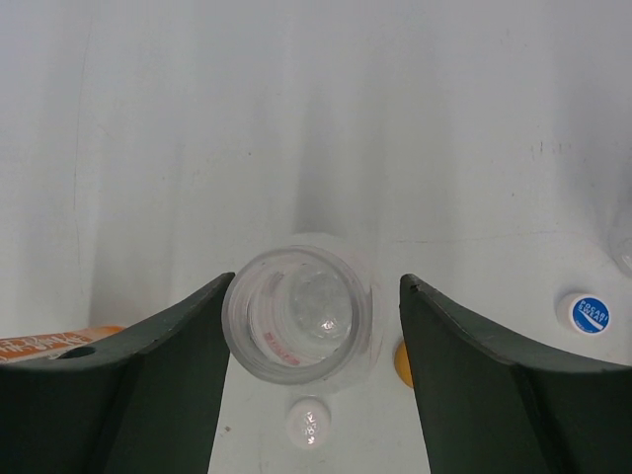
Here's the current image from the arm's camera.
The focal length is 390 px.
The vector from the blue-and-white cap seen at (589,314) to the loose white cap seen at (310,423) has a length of 0.214 m.
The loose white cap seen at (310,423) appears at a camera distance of 0.284 m.
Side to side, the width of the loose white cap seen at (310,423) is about 0.032 m.
